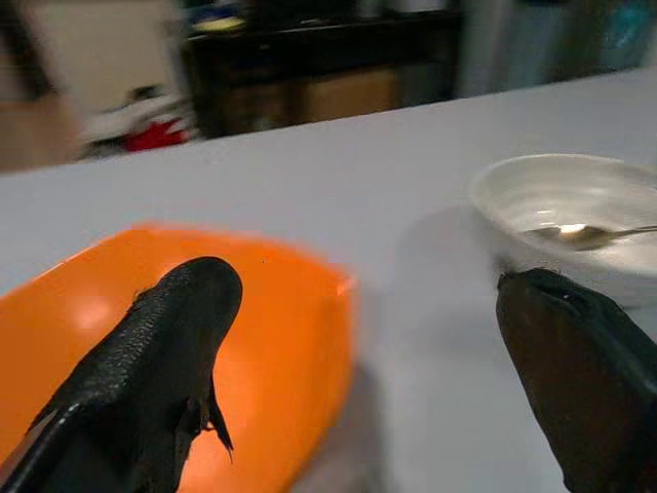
more remote of the white bowl at pixel 575,221 and the point at 565,297	the white bowl at pixel 575,221
farther object (the point at 628,200 | the point at 542,306)	the point at 628,200
the point at 134,311 camera distance	7.3 centimetres
sensor-to-point at 586,299 distance	7.7 centimetres
the point at 542,306–the white bowl at pixel 575,221 distance	29.3 centimetres
the point at 511,345 distance from lens	9.6 centimetres
line length the point at 511,345 to the point at 565,297	2.1 centimetres
